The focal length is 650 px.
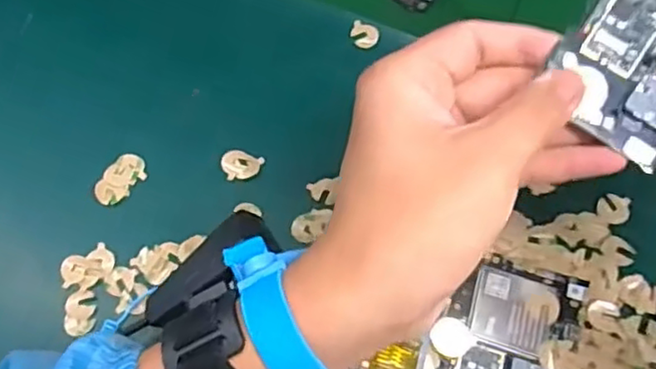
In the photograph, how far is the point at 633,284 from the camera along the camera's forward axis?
38.9 cm

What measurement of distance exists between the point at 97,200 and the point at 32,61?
0.12 meters

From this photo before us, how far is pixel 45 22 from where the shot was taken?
1.411ft

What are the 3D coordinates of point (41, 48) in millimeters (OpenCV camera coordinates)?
(-199, -94, 424)

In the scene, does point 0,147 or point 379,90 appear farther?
point 0,147

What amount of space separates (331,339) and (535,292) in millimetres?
172

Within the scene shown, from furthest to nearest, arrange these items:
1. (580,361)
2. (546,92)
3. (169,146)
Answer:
1. (169,146)
2. (580,361)
3. (546,92)

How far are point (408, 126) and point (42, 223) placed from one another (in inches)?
9.57

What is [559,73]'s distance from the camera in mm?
278

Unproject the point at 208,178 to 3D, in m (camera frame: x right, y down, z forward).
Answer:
(-0.075, -0.004, 0.395)

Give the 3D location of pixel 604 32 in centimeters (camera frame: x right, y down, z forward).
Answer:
(11.5, -6.4, 28.9)

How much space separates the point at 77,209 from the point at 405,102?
8.90 inches

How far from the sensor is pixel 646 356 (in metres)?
0.37

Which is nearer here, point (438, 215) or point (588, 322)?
point (438, 215)

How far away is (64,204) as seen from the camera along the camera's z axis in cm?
38.3

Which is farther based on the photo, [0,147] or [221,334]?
[0,147]

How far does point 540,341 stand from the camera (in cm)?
36.6

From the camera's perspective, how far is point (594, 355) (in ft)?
1.20

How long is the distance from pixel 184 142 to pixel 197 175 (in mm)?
25

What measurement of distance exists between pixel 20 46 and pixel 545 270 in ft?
1.20

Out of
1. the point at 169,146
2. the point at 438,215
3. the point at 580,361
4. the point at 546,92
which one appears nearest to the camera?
the point at 438,215

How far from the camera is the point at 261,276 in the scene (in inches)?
10.77

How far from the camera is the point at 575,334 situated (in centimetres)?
36.9
